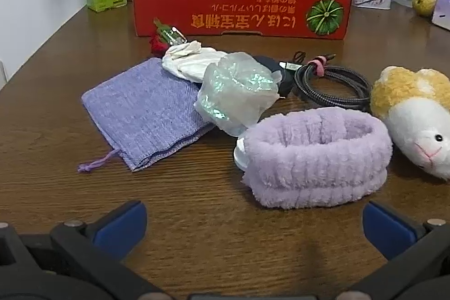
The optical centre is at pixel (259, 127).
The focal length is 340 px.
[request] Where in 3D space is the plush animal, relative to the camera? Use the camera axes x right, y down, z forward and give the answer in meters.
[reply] (0.132, -0.010, 0.254)
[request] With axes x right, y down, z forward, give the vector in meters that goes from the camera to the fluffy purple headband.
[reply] (0.039, 0.022, 0.198)
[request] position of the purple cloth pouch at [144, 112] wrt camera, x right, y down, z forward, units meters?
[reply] (-0.096, -0.005, 0.284)
